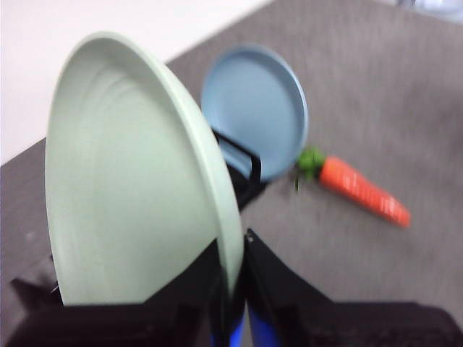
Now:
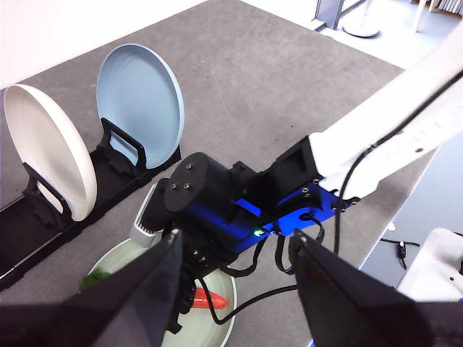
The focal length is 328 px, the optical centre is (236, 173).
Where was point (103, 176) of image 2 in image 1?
hidden
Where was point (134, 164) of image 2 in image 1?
[247, 177]
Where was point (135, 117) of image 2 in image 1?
[245, 124]
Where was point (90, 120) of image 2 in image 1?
hidden
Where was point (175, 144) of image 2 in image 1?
[296, 152]
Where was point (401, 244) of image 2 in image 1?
out of view
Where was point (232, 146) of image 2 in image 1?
[349, 149]
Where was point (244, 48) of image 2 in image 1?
[342, 35]
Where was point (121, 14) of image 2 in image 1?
[208, 15]
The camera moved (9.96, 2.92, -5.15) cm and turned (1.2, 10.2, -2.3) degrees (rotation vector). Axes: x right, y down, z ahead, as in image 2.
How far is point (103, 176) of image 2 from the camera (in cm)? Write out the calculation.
Match in image 1: hidden, so can't triangulate
Estimated depth ~ 57.3 cm
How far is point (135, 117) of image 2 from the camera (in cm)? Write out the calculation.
Match in image 1: (245, 124)
Lens distortion: small
With the camera's turn undone = (245, 124) rotated by (-1.2, -10.2, 2.3) degrees = (188, 130)
Disparity in x = 188 - 135 = 53 px
Pixels from centre = 188 - 236 = -48 px
Depth = (focal length * move right - pixels from centre * move ahead) / disparity = (328 * 9.96 - (-48) * (-5.15)) / 53 = (3266.88 - 247.2) / 53 = 3019.68 / 53 = 57.0 cm
